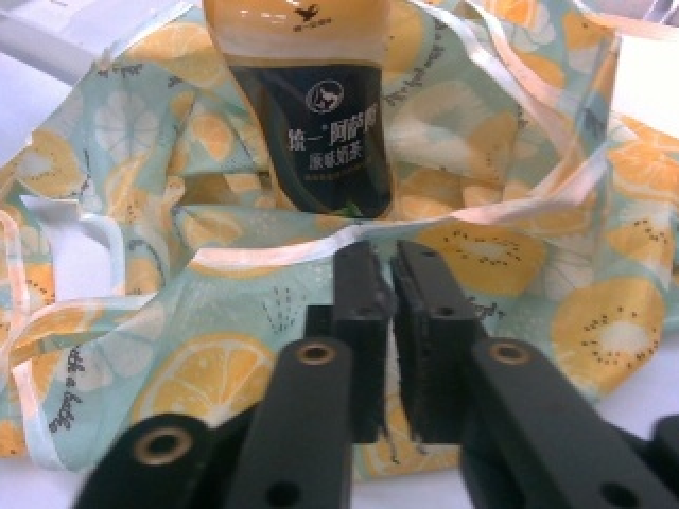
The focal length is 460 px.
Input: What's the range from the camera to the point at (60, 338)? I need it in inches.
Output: Around 5.7 inches
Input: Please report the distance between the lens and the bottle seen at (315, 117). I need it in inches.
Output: Around 6.1 inches
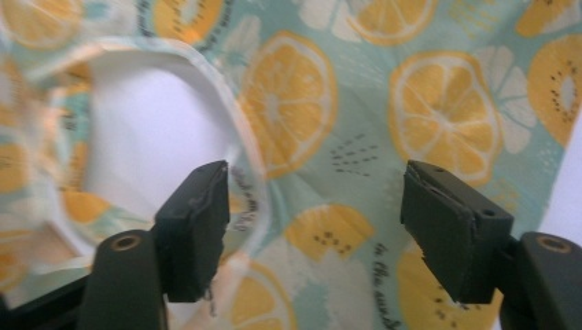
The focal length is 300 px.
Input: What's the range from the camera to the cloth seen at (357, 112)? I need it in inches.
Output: Around 5.1 inches
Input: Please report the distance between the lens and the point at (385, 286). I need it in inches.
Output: Around 4.8 inches
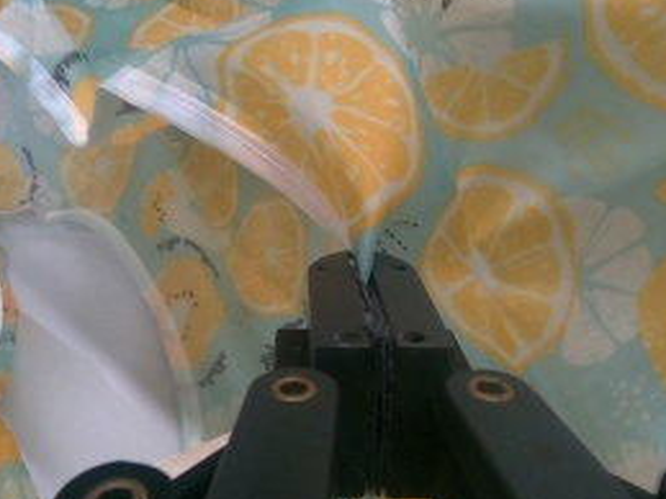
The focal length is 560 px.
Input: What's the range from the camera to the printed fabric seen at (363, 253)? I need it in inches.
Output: Around 4.4 inches
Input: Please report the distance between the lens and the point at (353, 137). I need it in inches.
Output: Around 4.8 inches
